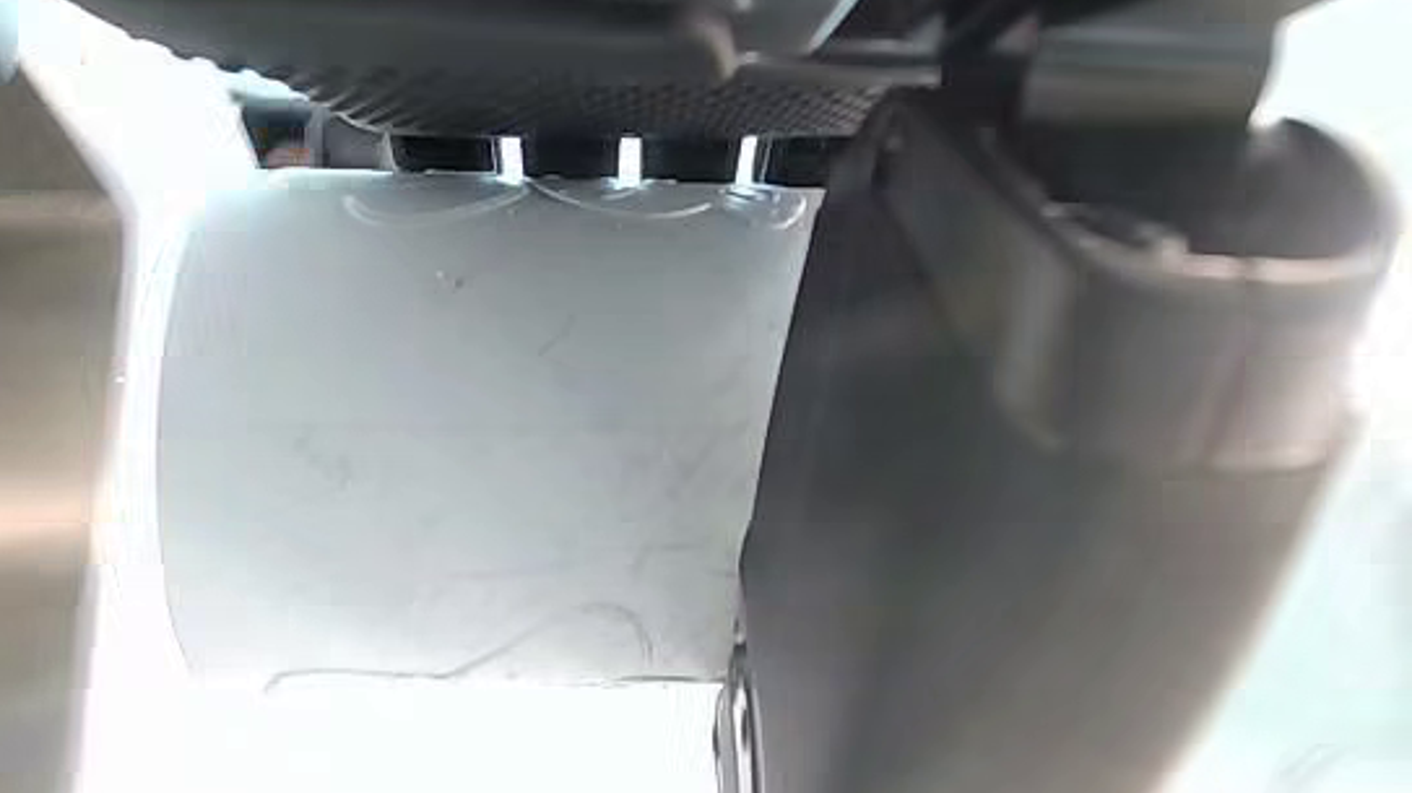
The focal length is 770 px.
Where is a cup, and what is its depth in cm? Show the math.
Location: (464, 430)
Edge pixels: (490, 175), (490, 679)
Span in the image = 679 - 175 = 504 px
Physical span ≈ 5.4 cm
Depth = focal length * physical span / span in the image = 770 * 5.4 / 504 = 8.2 cm
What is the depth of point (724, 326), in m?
0.079
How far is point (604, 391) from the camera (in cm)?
7.6
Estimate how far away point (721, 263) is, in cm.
8.3
